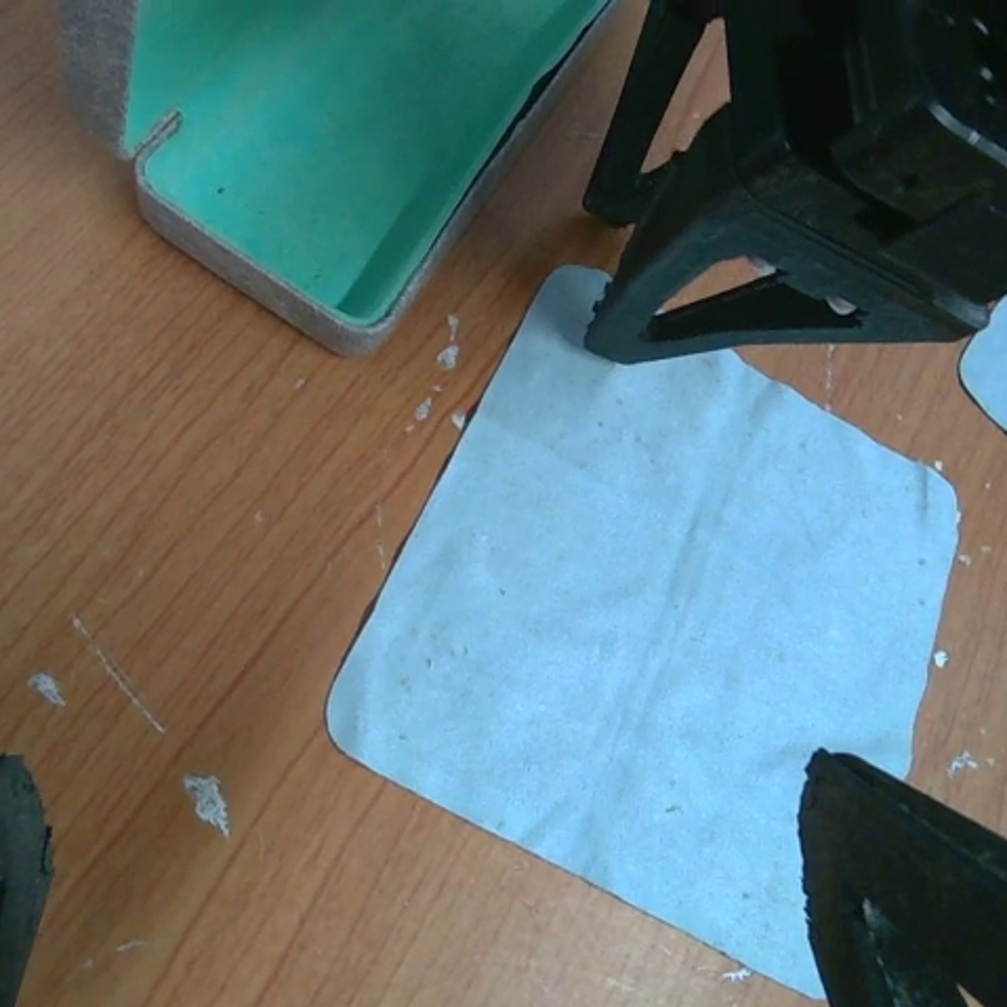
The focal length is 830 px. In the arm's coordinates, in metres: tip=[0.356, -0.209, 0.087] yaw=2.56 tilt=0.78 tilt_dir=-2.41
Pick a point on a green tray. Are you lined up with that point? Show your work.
Green tray: pixel (318, 141)
Going straight down, the gripper lands at: (325, 794)
Gap right in the picture ≈ -0.008 m
Gap up in the picture ≈ 0.158 m
Picture right, in the arm's axes = (cos(yaw), sin(yaw)) = (cos(2.56), sin(2.56)) = (-0.836, 0.549)
Picture up, in the arm's axes = (-sin(yaw), cos(yaw)) = (-0.549, -0.836)
Move = gap right · picture right + gap up · picture up = -0.008 · (-0.836, 0.549) + 0.158 · (-0.549, -0.836) = (-0.080, -0.136) m
Target = tip + move = (0.356, -0.209) + (-0.080, -0.136) = (0.276, -0.345) m
Length of the move = √((-0.080)² + (-0.136)²) = 0.158 m
Lined up (within 0.02 m)? 0.158 ≥ 0.02, so no
